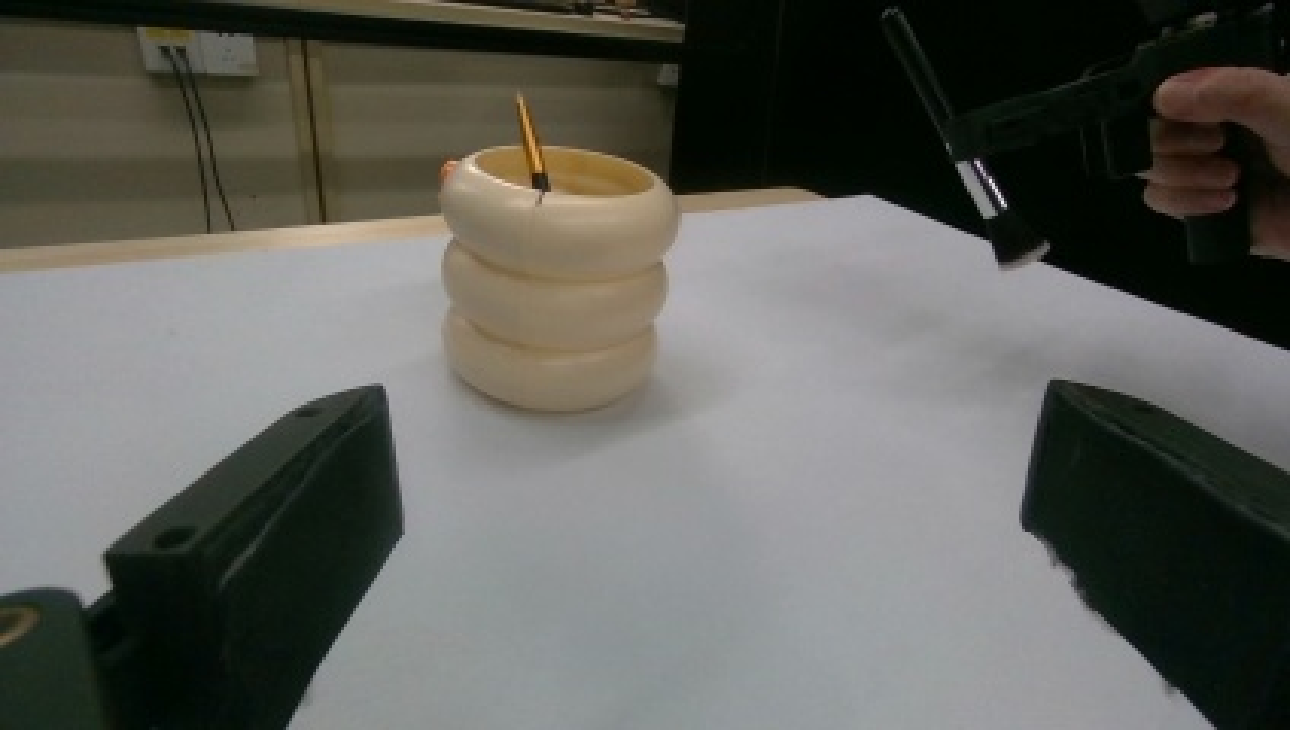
| closer: the thin gold-collared brush at (524, 120) or the cup at (552, 257) | The cup |
| the cup at (552, 257) width estimate | 9.5 centimeters |
| Euclidean distance the cup at (552, 257) to the thin gold-collared brush at (524, 120) | 9.1 centimeters |
